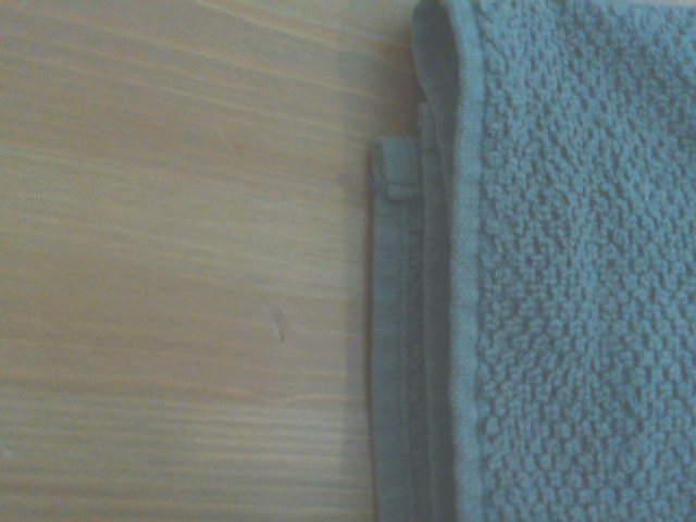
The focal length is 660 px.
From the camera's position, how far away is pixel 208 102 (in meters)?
0.154

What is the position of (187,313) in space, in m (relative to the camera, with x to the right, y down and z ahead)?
(-0.035, 0.010, 0.146)

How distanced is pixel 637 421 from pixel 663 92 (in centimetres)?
8.0

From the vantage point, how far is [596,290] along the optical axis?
0.153m

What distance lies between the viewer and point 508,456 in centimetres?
14.4

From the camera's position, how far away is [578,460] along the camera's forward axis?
5.83 inches

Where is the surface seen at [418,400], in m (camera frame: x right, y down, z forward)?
(0.017, 0.031, 0.156)

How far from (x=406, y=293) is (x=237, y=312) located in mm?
41

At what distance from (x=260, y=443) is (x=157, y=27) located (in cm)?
9.8

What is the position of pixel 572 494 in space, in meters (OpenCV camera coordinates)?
(0.050, 0.050, 0.147)

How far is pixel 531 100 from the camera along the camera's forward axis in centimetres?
15.2

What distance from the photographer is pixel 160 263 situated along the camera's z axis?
0.146m

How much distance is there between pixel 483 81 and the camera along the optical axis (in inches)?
5.79

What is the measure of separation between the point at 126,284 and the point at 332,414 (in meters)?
0.055

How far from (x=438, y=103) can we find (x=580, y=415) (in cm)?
7.9

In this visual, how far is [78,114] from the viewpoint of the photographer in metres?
0.144

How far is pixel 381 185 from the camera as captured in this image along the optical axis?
0.528 feet

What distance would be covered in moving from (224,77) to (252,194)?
0.028 meters
